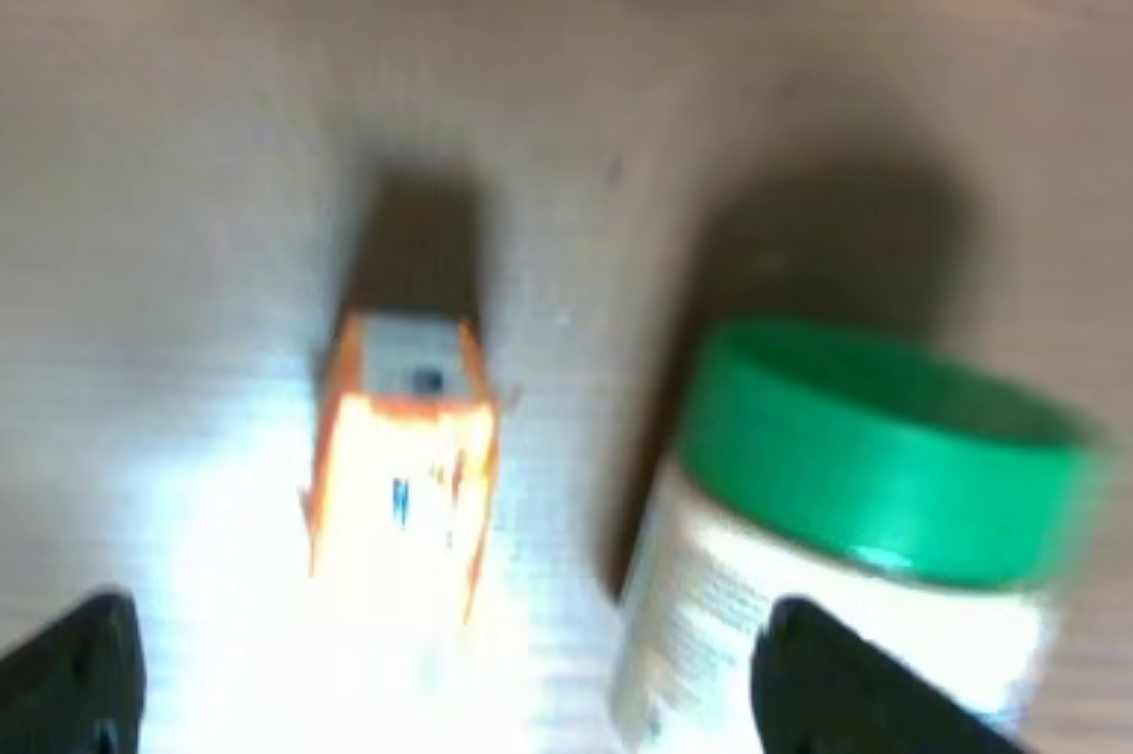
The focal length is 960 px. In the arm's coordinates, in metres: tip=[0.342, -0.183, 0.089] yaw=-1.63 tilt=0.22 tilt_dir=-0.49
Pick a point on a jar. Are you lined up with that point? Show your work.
Jar: pixel (876, 482)
Spot straight below the gripper: (403, 452)
Error right in the image: about 0.069 m
Error up in the image: about -0.002 m
Image right, in the arm's axes = (cos(yaw), sin(yaw)) = (cos(-1.63), sin(-1.63)) = (-0.059, -0.998)
Image up, in the arm's axes = (-sin(yaw), cos(yaw)) = (0.998, -0.059)
Move = error right * image right + error up * image up = 0.069 * (-0.059, -0.998) + (-0.002) * (0.998, -0.059) = (-0.006, -0.069) m
New position = tip + move = (0.342, -0.183) + (-0.006, -0.069) = (0.336, -0.252) m
Length of the move = sqrt((-0.006)^2 + (-0.069)^2) = 0.069 m
Lined up (within 0.02 m)? 0.069 >= 0.02, so no
